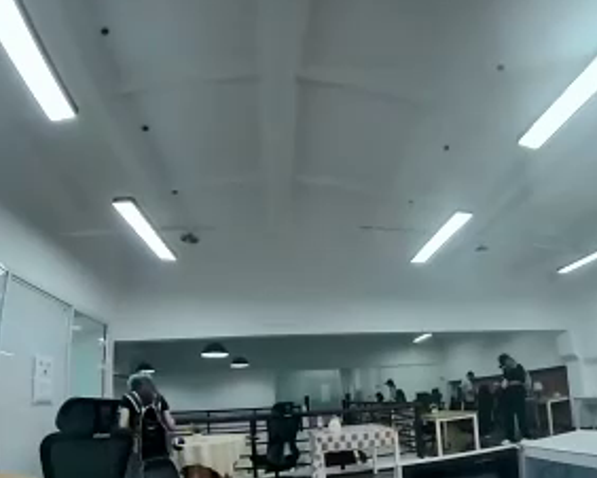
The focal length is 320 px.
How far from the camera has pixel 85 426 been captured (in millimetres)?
1216

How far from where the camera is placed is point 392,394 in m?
5.08

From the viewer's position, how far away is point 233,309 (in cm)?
474.1

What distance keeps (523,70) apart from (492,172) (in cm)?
134.5

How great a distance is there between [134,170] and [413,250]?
4060mm

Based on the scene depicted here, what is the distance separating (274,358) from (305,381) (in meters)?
0.72

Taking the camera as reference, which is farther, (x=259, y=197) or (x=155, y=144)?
(x=259, y=197)

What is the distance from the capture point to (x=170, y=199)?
4.27 m

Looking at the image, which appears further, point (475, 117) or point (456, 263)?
point (456, 263)

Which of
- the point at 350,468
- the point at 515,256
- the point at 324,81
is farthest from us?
the point at 515,256

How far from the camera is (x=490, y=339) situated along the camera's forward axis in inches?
209.35

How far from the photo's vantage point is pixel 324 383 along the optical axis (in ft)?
17.39

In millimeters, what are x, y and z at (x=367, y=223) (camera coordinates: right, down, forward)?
(968, -249, 4632)

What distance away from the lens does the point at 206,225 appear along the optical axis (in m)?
4.73

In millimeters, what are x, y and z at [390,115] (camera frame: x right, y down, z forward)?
(838, -1228, 3107)

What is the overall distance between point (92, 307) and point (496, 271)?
6.45 m

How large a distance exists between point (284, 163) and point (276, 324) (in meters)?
2.27

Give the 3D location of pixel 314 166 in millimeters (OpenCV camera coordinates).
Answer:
(168, -829, 3790)

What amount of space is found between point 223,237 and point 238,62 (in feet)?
9.10

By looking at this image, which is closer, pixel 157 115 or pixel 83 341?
pixel 157 115

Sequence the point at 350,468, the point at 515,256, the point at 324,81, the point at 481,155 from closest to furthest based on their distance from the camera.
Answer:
the point at 324,81, the point at 481,155, the point at 350,468, the point at 515,256

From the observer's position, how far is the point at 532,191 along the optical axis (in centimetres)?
349.0

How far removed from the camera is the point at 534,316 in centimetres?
470.9
